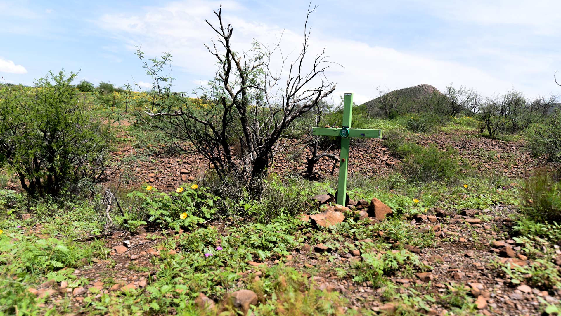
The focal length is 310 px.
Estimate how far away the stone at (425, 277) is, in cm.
238.1
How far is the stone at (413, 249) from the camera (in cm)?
283.2
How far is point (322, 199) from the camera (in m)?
4.168
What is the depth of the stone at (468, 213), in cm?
370.5
